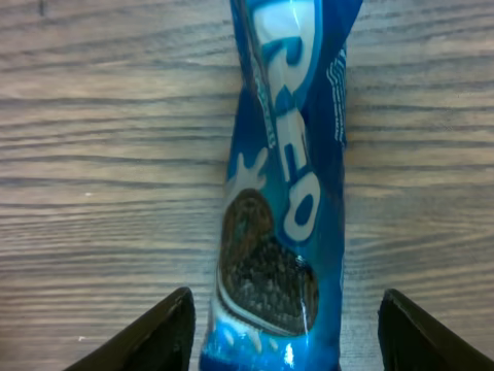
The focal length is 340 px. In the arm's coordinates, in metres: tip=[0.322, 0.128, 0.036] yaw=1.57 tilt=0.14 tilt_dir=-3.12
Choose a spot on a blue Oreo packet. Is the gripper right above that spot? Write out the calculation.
Blue Oreo packet: at (275, 303)
Where the gripper would land: (284, 306)
Offset right in the picture ~ -0.002 m
Offset up in the picture ~ 0.011 m
Picture right, in the arm's axes = (cos(yaw), sin(yaw)) = (cos(1.57), sin(1.57)) = (0.001, 1.000)
Picture up, in the arm's axes = (-sin(yaw), cos(yaw)) = (-1.000, 0.001)
Move = offset right * picture right + offset up * picture up = -0.002 * (0.001, 1.000) + 0.011 * (-1.000, 0.001) = (-0.011, -0.002) m
New position = tip + move = (0.322, 0.128) + (-0.011, -0.002) = (0.311, 0.126) m
Distance to move = sqrt((-0.011)**2 + (-0.002)**2) = 0.011 m
Lined up (within 0.02 m)? 0.011 < 0.02, so yes
